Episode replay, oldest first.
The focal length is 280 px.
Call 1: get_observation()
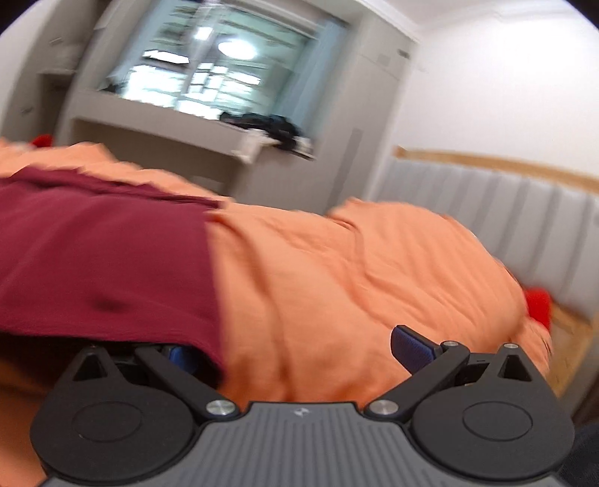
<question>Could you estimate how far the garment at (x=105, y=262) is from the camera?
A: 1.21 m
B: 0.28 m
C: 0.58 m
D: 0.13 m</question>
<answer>D: 0.13 m</answer>
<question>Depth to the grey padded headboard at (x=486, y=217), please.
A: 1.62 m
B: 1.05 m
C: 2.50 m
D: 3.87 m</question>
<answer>B: 1.05 m</answer>
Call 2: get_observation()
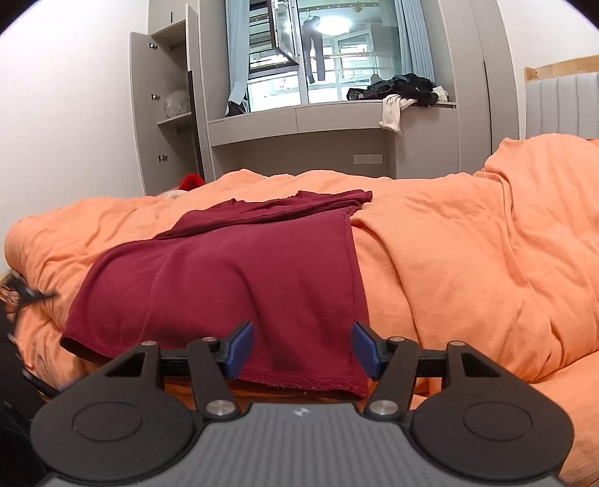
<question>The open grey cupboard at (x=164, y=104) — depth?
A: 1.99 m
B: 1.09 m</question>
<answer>A: 1.99 m</answer>
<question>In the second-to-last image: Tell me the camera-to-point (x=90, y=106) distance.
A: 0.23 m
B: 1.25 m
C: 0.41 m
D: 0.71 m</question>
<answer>B: 1.25 m</answer>
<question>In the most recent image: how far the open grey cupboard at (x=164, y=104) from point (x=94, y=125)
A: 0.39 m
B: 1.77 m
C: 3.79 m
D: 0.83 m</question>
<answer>D: 0.83 m</answer>
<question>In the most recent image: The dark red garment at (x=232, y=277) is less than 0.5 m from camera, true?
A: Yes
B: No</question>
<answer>A: Yes</answer>
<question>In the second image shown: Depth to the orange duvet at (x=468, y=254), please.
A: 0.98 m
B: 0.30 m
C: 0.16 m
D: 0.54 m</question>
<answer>B: 0.30 m</answer>
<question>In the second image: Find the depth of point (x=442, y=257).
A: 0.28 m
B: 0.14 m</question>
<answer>A: 0.28 m</answer>
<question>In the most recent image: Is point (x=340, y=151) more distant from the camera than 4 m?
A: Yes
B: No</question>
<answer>B: No</answer>
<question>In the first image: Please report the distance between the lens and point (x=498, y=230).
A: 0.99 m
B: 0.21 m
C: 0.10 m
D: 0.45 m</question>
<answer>A: 0.99 m</answer>
